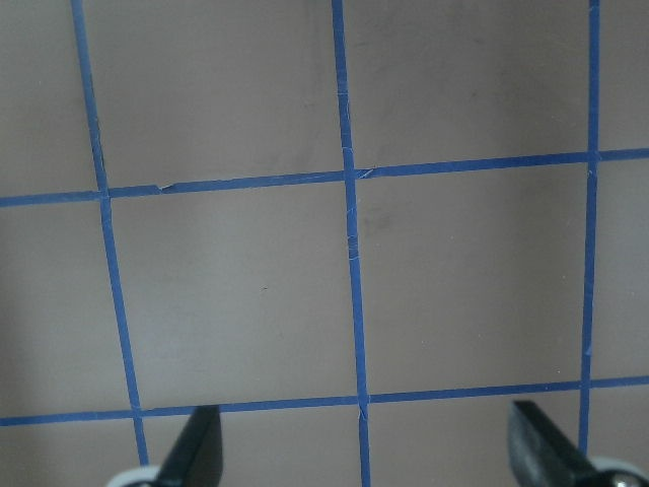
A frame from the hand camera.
What's the camera depth reading for the spot at x=35, y=126?
Approximately 462 mm.
Give an estimate of the distance between the spot at x=327, y=294 and the spot at x=35, y=126.
Estimated: 333 mm.
So how far away from us is the spot at x=327, y=294 in this picture?
That's 488 mm.
